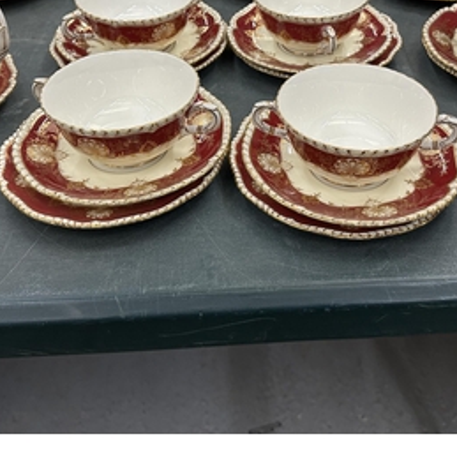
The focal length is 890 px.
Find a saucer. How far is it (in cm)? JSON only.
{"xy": [353, 203], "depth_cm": 65.4}
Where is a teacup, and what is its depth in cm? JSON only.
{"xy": [355, 122], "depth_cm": 73.9}
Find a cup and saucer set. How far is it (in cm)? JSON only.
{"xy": [350, 154], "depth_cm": 63.2}
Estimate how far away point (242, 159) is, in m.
0.688
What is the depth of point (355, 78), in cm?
74.3
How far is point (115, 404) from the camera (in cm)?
104.5
